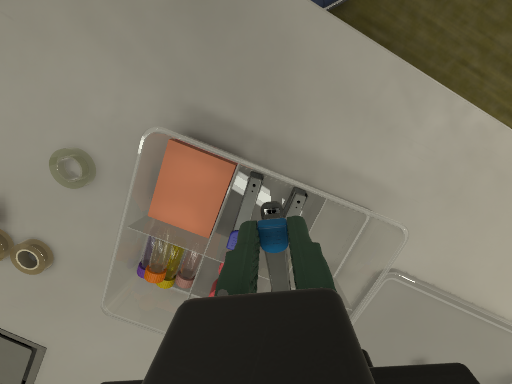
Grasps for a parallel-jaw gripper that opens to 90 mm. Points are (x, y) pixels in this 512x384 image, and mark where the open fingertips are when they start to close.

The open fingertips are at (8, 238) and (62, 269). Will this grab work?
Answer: No

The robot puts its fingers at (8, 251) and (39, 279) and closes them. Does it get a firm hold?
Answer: No

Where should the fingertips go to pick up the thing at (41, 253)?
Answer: [[21, 238], [49, 269]]

